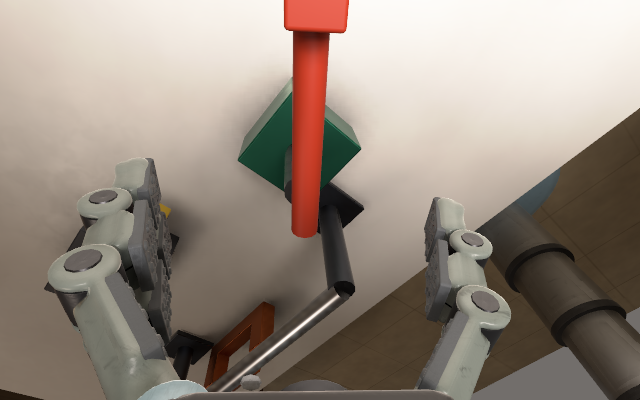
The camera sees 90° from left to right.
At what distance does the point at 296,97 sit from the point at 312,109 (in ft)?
0.034

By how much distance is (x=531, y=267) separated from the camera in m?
0.765

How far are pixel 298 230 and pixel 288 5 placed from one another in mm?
130

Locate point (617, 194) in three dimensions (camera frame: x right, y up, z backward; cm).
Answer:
(131.6, 2.4, -142.3)

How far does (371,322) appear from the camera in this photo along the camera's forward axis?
179.1cm

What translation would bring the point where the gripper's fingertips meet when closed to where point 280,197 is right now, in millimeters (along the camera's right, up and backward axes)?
(-43, 7, -274)

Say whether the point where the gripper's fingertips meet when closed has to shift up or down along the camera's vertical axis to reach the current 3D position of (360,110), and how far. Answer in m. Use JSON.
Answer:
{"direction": "up", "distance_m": 0.105}

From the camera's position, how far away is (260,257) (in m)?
0.475

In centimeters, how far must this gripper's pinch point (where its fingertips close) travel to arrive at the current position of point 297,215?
6.3

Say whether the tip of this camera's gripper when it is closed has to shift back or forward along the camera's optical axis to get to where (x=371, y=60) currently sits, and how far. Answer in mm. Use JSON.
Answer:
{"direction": "forward", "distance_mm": 191}

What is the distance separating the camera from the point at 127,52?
0.314 meters

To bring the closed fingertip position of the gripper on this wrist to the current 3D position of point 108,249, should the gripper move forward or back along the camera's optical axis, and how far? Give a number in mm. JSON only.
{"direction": "back", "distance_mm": 63}

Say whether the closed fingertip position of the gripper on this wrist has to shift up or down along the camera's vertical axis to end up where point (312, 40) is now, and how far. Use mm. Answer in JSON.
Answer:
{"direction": "up", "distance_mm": 79}

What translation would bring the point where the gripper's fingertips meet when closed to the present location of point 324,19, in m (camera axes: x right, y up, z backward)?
(0.011, 0.077, 0.016)

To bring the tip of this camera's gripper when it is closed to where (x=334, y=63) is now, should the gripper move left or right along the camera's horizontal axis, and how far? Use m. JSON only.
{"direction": "right", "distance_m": 0.024}

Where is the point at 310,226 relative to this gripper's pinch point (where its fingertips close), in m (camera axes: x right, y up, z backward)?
(0.003, -0.014, -0.066)

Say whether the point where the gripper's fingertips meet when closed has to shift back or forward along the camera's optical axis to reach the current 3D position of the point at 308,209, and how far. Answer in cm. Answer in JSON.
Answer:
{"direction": "forward", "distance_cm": 5.8}

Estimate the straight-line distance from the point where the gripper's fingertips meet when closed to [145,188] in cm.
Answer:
6.3

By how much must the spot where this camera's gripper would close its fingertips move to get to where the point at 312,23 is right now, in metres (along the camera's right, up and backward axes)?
(0.006, 0.075, 0.016)
